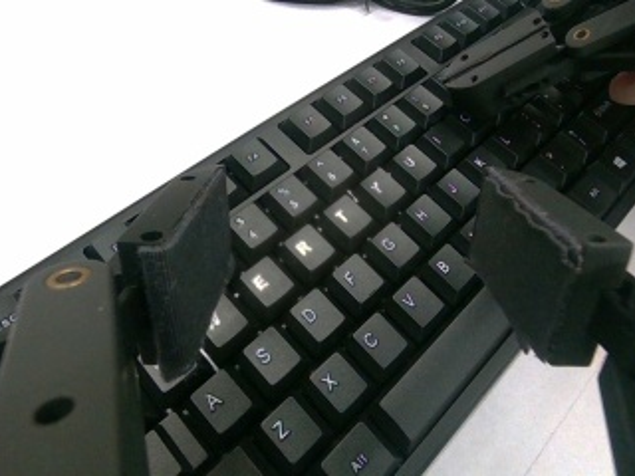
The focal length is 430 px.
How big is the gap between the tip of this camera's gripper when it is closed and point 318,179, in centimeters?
5.6

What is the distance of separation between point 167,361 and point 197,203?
32mm

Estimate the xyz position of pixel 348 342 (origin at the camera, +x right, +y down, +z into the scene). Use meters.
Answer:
(0.010, 0.033, 0.137)

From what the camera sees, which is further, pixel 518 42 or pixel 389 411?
pixel 518 42

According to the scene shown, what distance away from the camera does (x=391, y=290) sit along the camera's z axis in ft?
0.48

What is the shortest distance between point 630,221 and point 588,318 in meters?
0.15

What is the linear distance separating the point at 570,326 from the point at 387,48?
16.4 cm

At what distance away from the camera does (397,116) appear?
7.02 inches

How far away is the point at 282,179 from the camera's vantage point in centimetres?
16.1

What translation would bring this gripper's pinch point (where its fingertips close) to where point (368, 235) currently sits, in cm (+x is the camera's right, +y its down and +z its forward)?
(1.2, 0.4, 4.8)

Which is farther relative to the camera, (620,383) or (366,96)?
(366,96)

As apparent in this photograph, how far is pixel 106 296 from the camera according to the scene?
71 mm

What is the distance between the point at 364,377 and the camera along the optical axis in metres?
0.13

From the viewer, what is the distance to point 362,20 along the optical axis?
24.2 centimetres

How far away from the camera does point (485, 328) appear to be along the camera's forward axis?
0.14m

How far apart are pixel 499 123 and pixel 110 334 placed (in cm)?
17.7

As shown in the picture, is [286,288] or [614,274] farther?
[286,288]

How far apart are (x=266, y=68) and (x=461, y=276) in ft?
0.46

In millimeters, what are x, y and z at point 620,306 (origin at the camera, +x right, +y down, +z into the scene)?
(51, 11, 71)

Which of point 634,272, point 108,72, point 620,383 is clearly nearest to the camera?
point 620,383

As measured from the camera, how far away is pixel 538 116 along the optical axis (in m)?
0.19

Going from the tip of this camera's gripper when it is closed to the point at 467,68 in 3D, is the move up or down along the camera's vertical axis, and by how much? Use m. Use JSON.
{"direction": "up", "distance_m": 0.064}

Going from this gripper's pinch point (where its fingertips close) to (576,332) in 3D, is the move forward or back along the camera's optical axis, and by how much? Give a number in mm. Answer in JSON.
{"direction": "back", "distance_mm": 29}

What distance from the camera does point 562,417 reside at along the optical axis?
0.15m

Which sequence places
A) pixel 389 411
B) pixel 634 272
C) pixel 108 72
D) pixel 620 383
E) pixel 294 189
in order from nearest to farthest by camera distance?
pixel 620 383 < pixel 389 411 < pixel 294 189 < pixel 634 272 < pixel 108 72

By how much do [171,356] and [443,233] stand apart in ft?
0.36

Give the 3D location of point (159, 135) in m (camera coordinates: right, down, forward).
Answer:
(-0.069, -0.045, 0.189)
